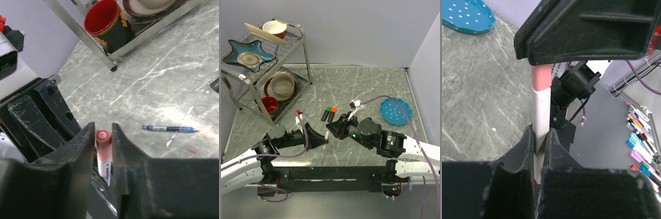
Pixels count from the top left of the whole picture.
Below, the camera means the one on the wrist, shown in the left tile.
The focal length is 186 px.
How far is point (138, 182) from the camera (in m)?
0.03
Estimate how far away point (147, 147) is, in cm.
41.9
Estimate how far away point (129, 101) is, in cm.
49.2
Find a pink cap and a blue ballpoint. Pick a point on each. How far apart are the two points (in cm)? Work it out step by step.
Pink cap: at (103, 142), depth ~ 13.7 cm
Blue ballpoint: at (169, 128), depth ~ 39.9 cm
Gap in the image plane ~ 13.6 cm
Depth gap = 39.9 - 13.7 = 26.2 cm
Total distance = sqrt(gap in the image plane**2 + depth gap**2) = sqrt(13.6**2 + 26.2**2) = 29.5 cm
